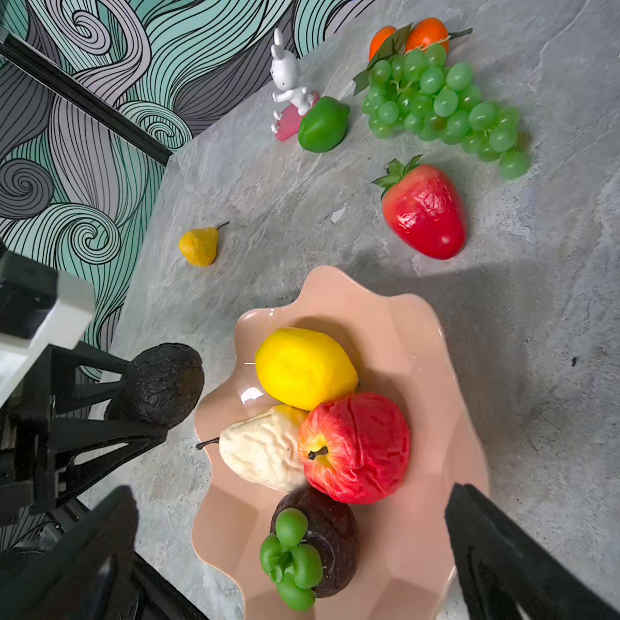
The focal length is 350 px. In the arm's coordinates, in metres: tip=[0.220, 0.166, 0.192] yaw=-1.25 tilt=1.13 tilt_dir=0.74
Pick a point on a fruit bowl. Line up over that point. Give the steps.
Fruit bowl: at (424, 349)
Going straight down, the gripper lands at: (481, 506)
Error right in the picture: about 0.002 m
Error up in the picture: about 0.084 m
Picture right, in the arm's axes = (cos(yaw), sin(yaw)) = (cos(-1.25), sin(-1.25)) = (0.315, -0.949)
Picture up, in the arm's axes = (-sin(yaw), cos(yaw)) = (0.949, 0.315)
Move = error right * picture right + error up * picture up = 0.002 * (0.315, -0.949) + 0.084 * (0.949, 0.315) = (0.080, 0.025) m
Target = tip + move = (0.220, 0.166) + (0.080, 0.025) = (0.300, 0.191) m
Length of the move = sqrt(0.080^2 + 0.025^2) = 0.084 m
Lined up already (within 0.02 m)? 0.084 >= 0.02, so no
